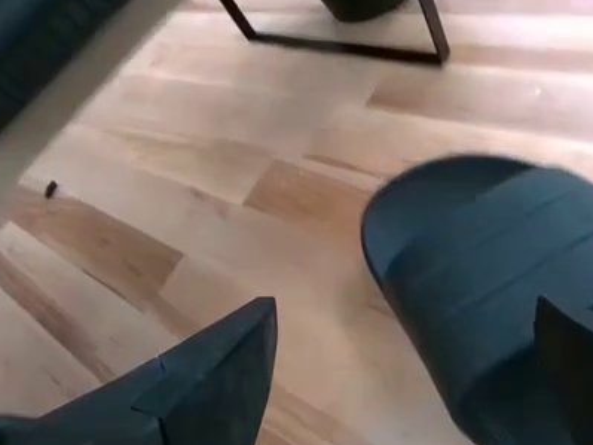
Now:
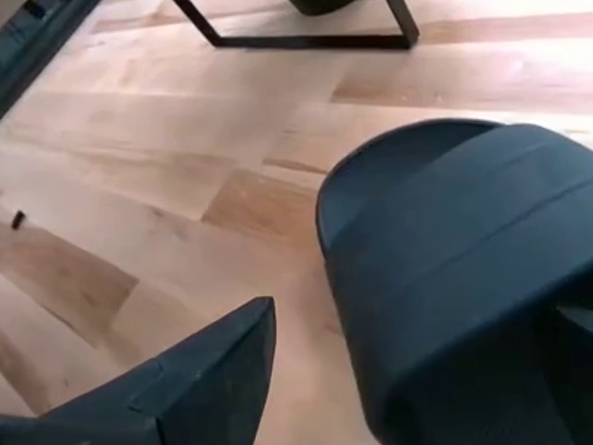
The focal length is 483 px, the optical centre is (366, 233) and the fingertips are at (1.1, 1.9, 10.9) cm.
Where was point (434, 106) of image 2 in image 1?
[463, 121]
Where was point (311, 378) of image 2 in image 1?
[351, 348]
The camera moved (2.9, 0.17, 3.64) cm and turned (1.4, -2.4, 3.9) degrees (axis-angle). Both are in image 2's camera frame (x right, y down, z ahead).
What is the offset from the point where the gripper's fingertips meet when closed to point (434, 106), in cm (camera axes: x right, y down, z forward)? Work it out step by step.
In image 1: (463, 121)
Lens distortion: small
Corrected for the turn = (463, 121) rotated by (-1.4, 2.4, -3.9) degrees = (476, 125)
Disparity in x = 476 − 434 = 42 px
Pixels from centre = 476 − 366 = 110 px
Depth = (focal length × move right − pixels from centre × move ahead) ÷ disparity = (483 × 2.9 − 110 × 3.64) ÷ 42 = (1400.7 − 400.4) ÷ 42 = 1000.3 ÷ 42 = 23.8 cm
Right of the camera = (x − centre x) × depth ÷ focal length = (434 − 366) × 23.8 ÷ 483 = 3.4 cm
Down from the camera = (y − centre y) × depth ÷ focal length = (106 − 233) × 23.8 ÷ 483 = -6.3 cm
From the fingertips = (right, down, depth) − fingertips = (3.4, -6.3, 23.8) − (1.1, 1.9, 10.9) = (2.3, -8.2, 12.9) cm
If I closed now, would that point be between the fingertips? no
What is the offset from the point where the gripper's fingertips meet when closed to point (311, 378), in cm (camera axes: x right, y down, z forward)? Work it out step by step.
In image 1: (351, 348)
Lens distortion: small
Corrected for the turn = (351, 348) rotated by (-1.4, 2.4, -3.9) degrees = (379, 361)
Disparity in x = 379 − 311 = 68 px
Pixels from centre = 379 − 366 = 13 px
Depth = (focal length × move right − pixels from centre × move ahead) ÷ disparity = (483 × 2.9 − 13 × 3.64) ÷ 68 = (1400.7 − 47.32) ÷ 68 = 1353.38 ÷ 68 = 19.9 cm
Right of the camera = (x − centre x) × depth ÷ focal length = (311 − 366) × 19.9 ÷ 483 = -2.3 cm
Down from the camera = (y − centre y) × depth ÷ focal length = (378 − 233) × 19.9 ÷ 483 = 6.0 cm
From the fingertips = (right, down, depth) − fingertips = (-2.3, 6.0, 19.9) − (1.1, 1.9, 10.9) = (-3.4, 4.1, 9.0) cm
If I closed now, would that point be between the fingertips? no
